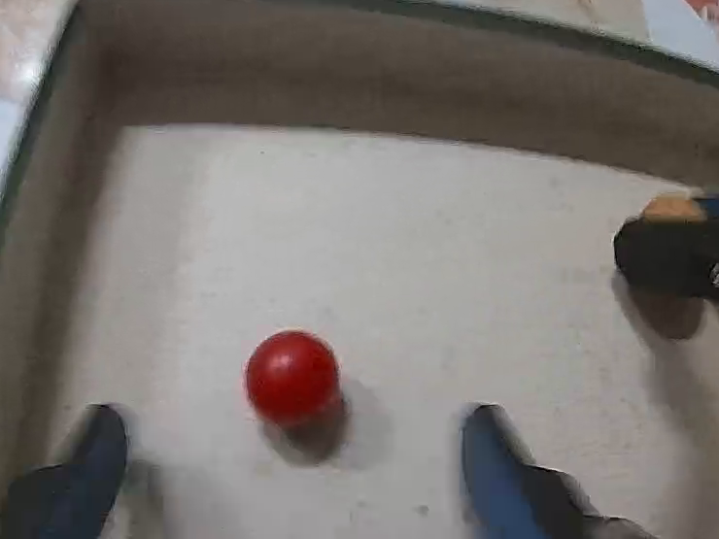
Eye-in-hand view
To place the red cherry tomato at (x=291, y=379) at the shallow white tray at (x=405, y=50), which direction across the image would it travel, left or right?
a. left
b. right
b.

Is the width of the red cherry tomato at (x=291, y=379) over 40 millimeters?
a. Yes
b. No
b.

Should the red cherry tomato at (x=291, y=379) go down or up in the frame in order to reach the shallow white tray at (x=405, y=50)?
a. down
b. up
b.

